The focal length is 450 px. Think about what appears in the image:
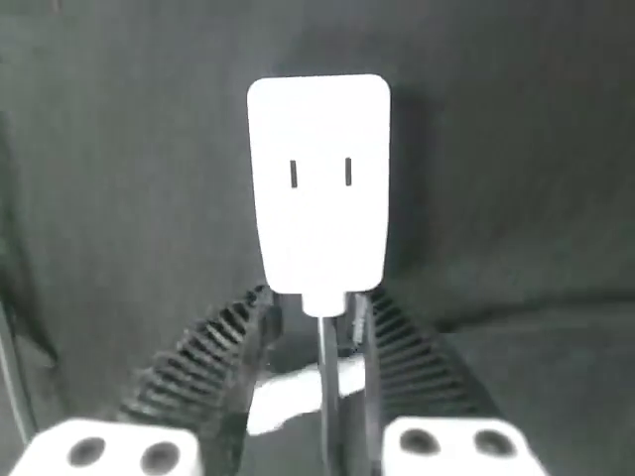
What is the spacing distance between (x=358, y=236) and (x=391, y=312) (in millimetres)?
21

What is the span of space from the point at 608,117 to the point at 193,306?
4.99 inches

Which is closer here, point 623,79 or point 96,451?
point 96,451

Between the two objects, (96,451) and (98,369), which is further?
(98,369)

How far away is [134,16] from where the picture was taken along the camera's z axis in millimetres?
113

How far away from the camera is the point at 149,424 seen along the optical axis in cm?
8.0

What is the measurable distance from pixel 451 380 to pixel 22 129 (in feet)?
0.431

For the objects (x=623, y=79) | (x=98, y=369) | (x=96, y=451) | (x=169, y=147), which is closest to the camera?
(x=96, y=451)

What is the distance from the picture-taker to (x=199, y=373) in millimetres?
92

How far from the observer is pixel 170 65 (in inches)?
4.60

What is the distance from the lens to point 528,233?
0.398 ft

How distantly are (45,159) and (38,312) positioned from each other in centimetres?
5.7

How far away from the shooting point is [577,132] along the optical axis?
11.0 centimetres

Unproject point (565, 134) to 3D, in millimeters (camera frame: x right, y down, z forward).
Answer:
(62, -24, 111)

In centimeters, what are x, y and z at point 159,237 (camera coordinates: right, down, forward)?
(-4.7, 0.2, 13.8)

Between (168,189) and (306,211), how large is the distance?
4.7cm

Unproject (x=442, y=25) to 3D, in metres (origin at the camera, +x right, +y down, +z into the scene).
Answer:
(0.030, -0.048, 0.105)

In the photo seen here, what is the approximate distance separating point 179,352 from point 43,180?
0.076 meters

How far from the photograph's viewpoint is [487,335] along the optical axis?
13.5cm

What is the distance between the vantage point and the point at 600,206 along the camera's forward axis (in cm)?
11.6

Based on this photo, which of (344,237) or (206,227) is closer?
(344,237)

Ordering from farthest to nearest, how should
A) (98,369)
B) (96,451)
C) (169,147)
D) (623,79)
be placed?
(98,369) → (169,147) → (623,79) → (96,451)

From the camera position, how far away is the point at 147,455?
73mm
